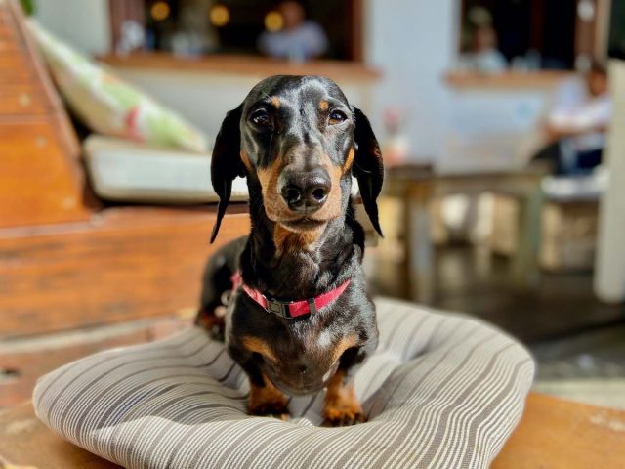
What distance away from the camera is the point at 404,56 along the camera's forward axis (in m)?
3.49

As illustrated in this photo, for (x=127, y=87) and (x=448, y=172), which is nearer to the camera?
(x=127, y=87)

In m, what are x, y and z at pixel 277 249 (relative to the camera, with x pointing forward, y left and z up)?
(0.62, 0.04, -0.02)

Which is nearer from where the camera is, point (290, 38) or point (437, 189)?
point (437, 189)

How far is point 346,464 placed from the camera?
23.8 inches

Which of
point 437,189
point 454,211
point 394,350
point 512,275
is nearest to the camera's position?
point 394,350

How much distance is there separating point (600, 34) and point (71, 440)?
15.2ft

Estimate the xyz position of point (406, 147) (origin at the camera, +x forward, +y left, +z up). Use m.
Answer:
(3.21, -0.50, 0.46)

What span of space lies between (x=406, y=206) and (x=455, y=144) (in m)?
1.72

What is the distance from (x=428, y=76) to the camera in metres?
3.55

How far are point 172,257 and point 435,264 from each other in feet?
5.98

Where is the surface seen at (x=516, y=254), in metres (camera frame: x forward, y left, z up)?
(2.51, -0.84, -0.08)

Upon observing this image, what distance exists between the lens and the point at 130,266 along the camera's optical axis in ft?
4.31

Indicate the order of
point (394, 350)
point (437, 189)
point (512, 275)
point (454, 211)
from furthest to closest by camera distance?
1. point (454, 211)
2. point (512, 275)
3. point (437, 189)
4. point (394, 350)

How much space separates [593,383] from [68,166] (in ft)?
4.78

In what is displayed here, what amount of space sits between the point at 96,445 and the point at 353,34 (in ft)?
10.6

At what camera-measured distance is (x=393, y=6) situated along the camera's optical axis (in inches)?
133

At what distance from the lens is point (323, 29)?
15.0ft

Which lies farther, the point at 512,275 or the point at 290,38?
the point at 290,38

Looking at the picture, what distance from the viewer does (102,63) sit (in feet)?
9.33

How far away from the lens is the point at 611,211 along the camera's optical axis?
1891 millimetres

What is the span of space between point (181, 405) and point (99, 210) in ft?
2.43

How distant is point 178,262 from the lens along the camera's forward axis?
1.34 metres
